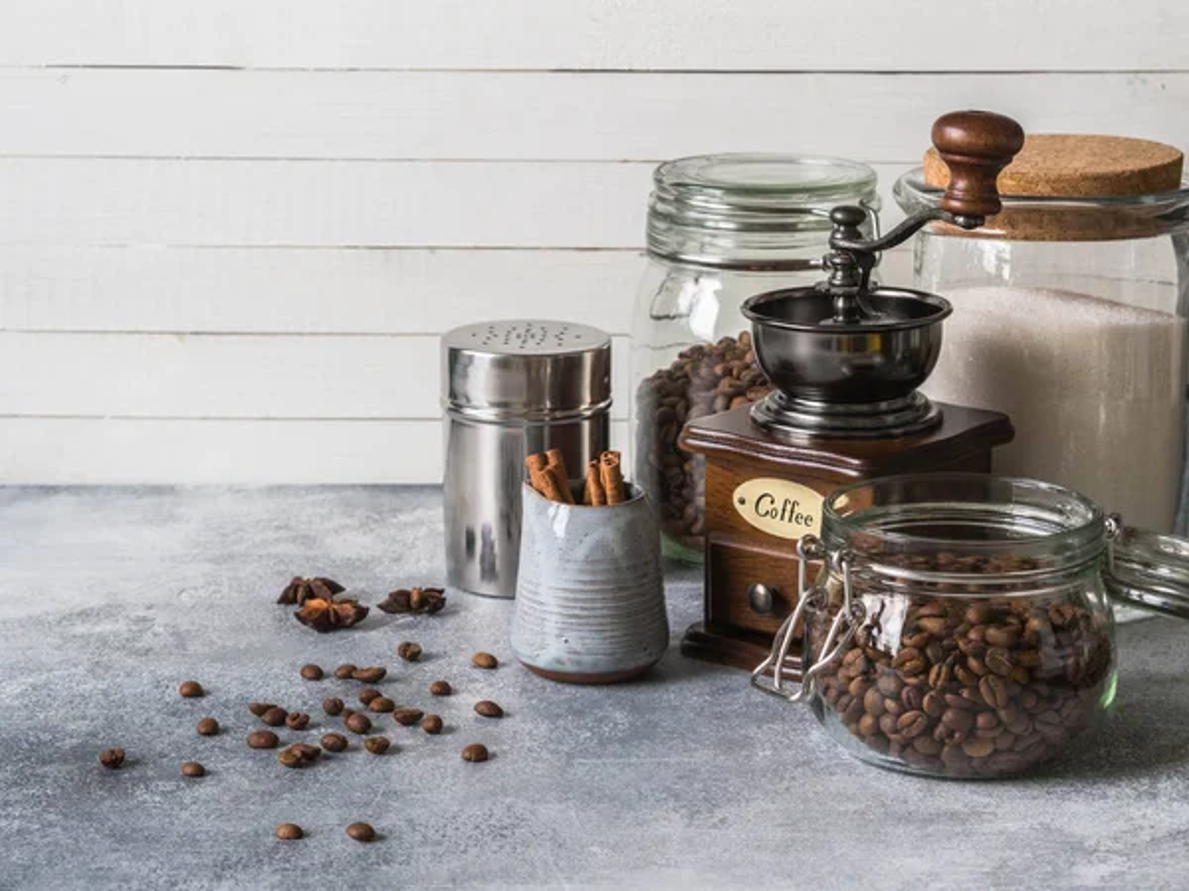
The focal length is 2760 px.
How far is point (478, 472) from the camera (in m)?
1.179
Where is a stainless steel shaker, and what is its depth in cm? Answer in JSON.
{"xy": [512, 426], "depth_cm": 116.9}
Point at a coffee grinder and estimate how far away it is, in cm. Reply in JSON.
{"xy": [835, 404], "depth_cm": 106.6}
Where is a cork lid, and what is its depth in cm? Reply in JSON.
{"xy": [1080, 167], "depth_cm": 110.1}
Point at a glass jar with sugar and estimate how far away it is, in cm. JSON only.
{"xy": [1071, 317], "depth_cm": 111.0}
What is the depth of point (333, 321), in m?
1.364
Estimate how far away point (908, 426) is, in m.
1.073
